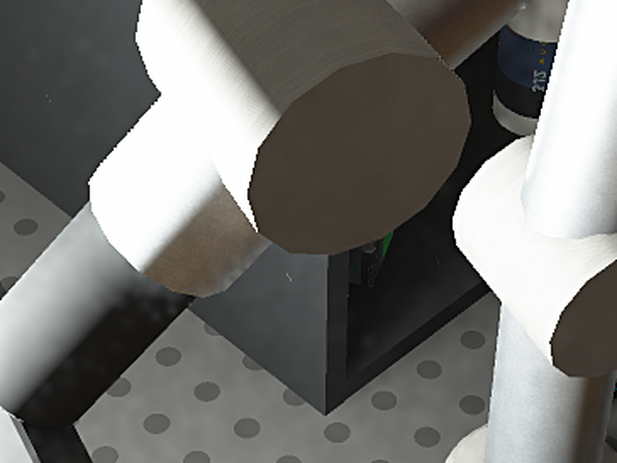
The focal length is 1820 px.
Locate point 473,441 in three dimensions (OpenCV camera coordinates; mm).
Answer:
(80, 102, 884)

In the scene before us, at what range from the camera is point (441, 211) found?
1031mm

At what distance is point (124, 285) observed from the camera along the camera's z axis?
1.832 feet

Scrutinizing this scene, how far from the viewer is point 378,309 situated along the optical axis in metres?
0.98

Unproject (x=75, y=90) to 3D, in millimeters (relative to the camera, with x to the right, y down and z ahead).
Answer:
(-122, -74, 966)

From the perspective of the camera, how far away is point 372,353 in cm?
95.3

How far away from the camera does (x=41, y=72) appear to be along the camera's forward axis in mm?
984

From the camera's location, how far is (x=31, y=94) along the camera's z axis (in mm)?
1006

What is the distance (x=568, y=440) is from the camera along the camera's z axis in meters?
0.80

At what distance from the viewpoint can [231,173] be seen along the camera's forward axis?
507 millimetres

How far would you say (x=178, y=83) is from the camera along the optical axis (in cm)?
52.9
